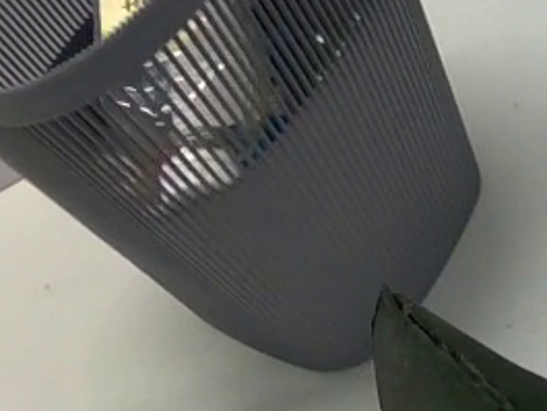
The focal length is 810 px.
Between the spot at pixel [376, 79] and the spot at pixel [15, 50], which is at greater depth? spot at pixel [15, 50]
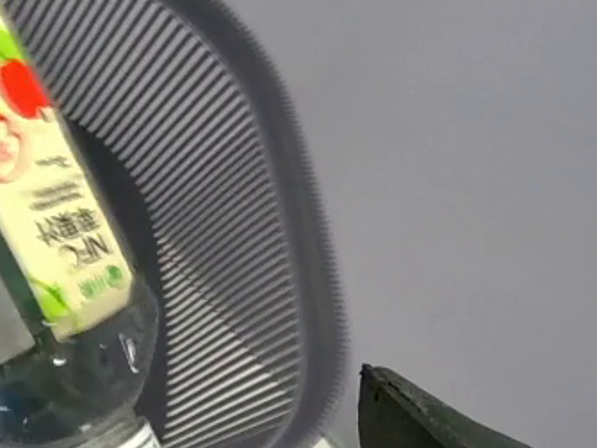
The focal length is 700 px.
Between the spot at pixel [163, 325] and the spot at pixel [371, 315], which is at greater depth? spot at pixel [371, 315]
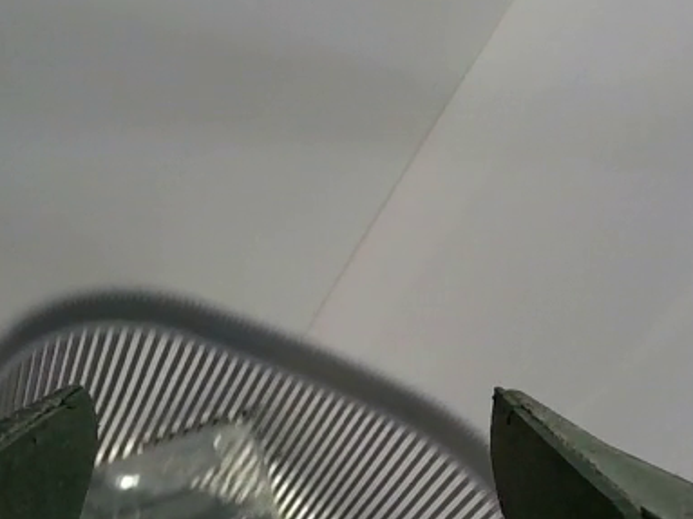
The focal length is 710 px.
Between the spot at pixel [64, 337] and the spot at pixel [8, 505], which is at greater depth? spot at pixel [64, 337]
